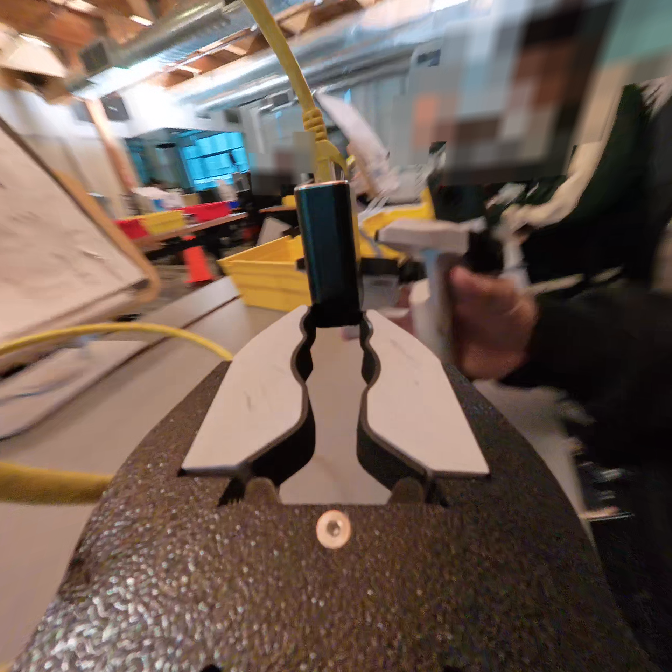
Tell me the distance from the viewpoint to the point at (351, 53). about 490.5 centimetres
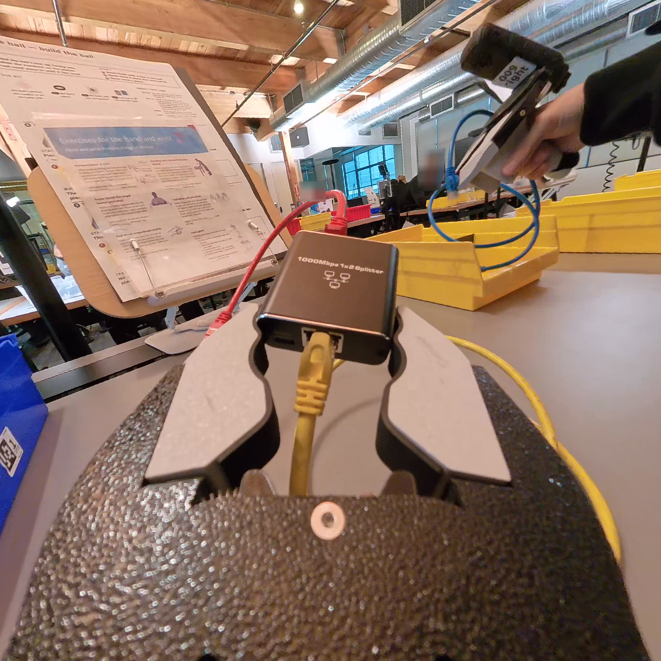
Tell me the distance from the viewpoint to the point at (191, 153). about 48.7 centimetres
